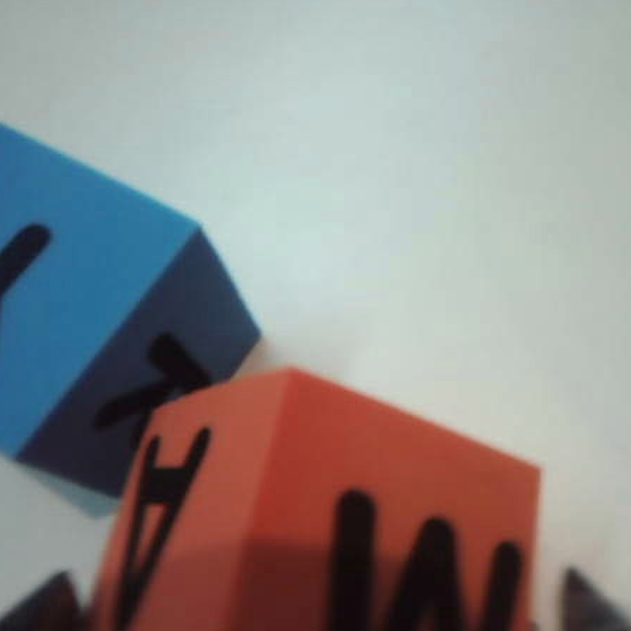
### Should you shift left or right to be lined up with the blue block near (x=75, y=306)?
Left

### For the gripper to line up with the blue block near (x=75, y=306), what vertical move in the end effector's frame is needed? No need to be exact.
3 centimetres up

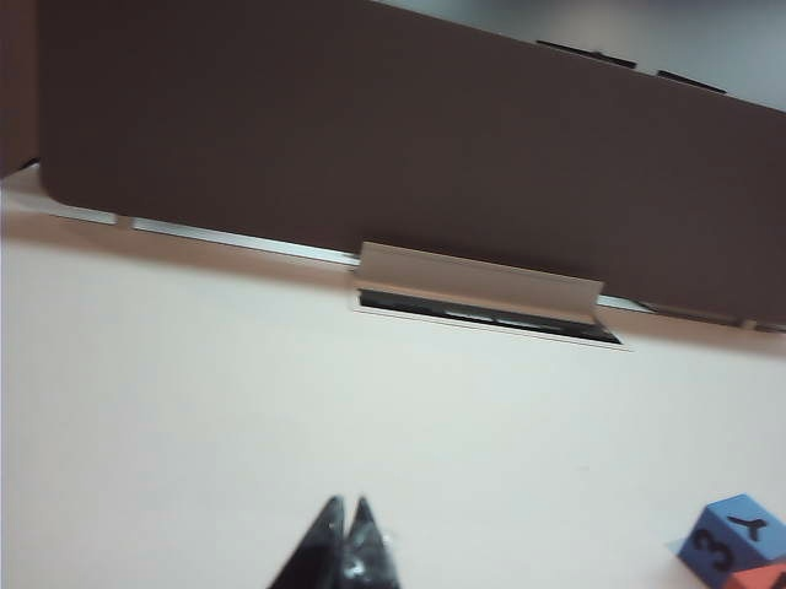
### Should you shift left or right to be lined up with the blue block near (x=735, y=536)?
Right

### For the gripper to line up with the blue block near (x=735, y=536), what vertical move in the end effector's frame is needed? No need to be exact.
25 centimetres down

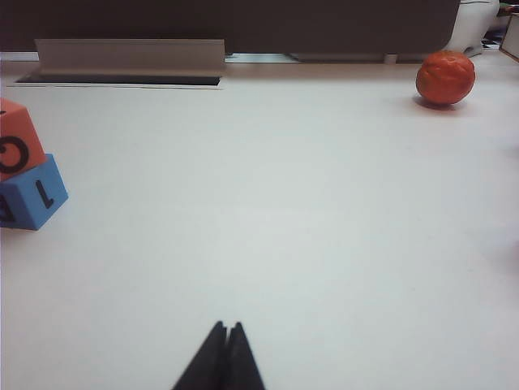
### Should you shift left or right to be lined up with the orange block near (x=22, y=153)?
Left

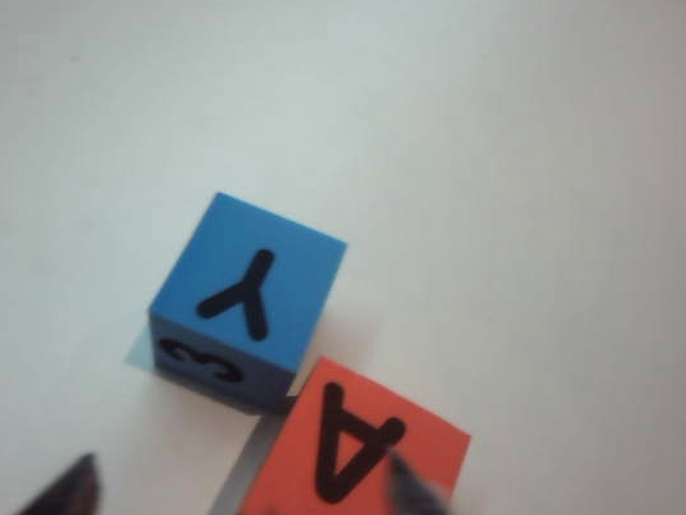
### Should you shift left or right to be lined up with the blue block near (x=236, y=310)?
Left

